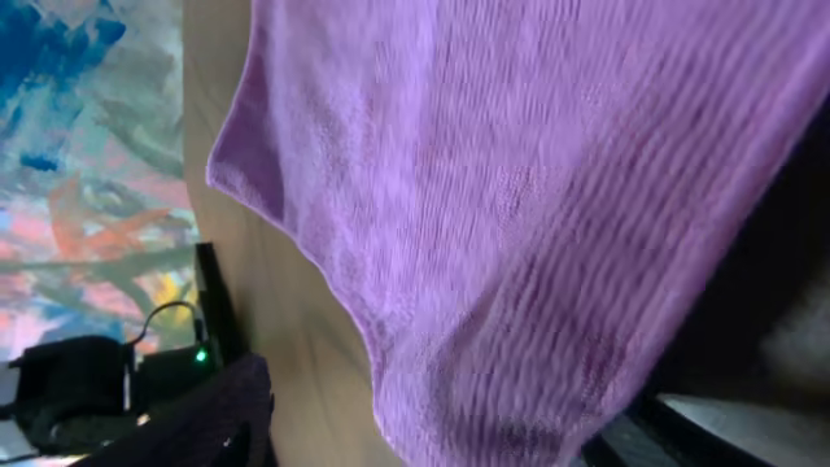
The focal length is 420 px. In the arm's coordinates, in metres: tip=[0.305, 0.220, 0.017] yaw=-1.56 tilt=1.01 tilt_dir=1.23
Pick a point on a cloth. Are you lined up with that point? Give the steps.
Cloth: at (511, 156)
Going straight down, the gripper lands at: (449, 373)
Offset right in the picture ≈ -0.001 m
Offset up in the picture ≈ 0.052 m
Picture right, in the arm's axes = (cos(yaw), sin(yaw)) = (cos(-1.56), sin(-1.56)) = (0.011, -1.000)
Picture up, in the arm's axes = (-sin(yaw), cos(yaw)) = (1.000, 0.011)
Move = offset right × picture right + offset up × picture up = -0.001 × (0.011, -1.000) + 0.052 × (1.000, 0.011) = (0.052, 0.002) m
New position = tip + move = (0.305, 0.220) + (0.052, 0.002) = (0.357, 0.222) m
Distance to move = √(0.052² + 0.002²) = 0.052 m
Lined up (within 0.02 m)? 0.052 ≥ 0.02, so no
